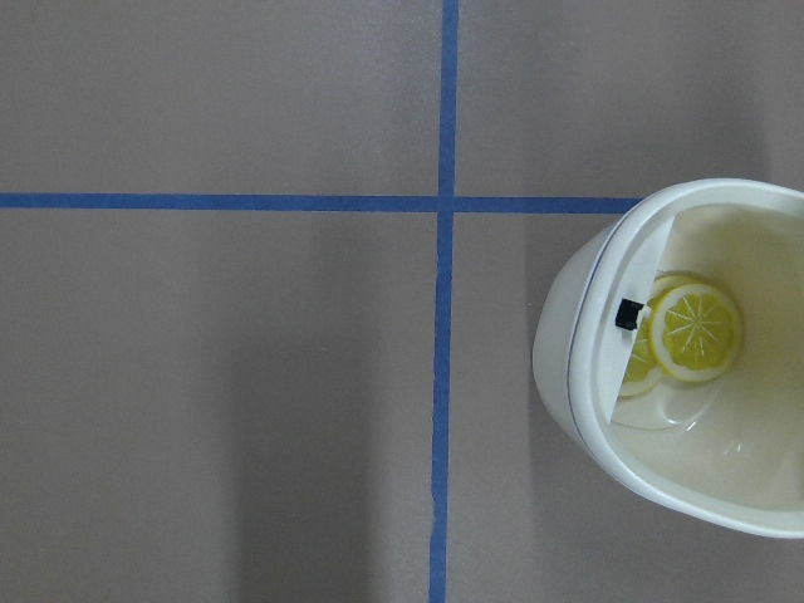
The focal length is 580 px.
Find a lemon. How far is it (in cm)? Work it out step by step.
Pixel: (696, 323)
Endpoints: (685, 381), (705, 284)
Apparent size = √((705 - 685)² + (381 - 284)²) = 99 px
Physical size ≈ 6.0 cm
Depth = focal length × physical size / apparent size = 580 × 6.0 / 99 = 35.2 cm
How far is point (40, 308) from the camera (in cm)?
38.0
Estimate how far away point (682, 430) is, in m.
0.353
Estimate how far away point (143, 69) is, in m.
0.383
